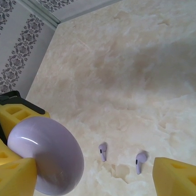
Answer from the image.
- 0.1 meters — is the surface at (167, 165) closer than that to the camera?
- Yes.
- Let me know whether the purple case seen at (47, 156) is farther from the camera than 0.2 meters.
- No.
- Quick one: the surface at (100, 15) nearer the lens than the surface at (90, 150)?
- No.
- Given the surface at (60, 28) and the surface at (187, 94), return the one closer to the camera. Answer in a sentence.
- The nearer one is the surface at (187, 94).
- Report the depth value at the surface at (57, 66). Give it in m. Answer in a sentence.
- It's about 0.616 meters away.
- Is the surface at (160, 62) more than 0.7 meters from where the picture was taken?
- No.
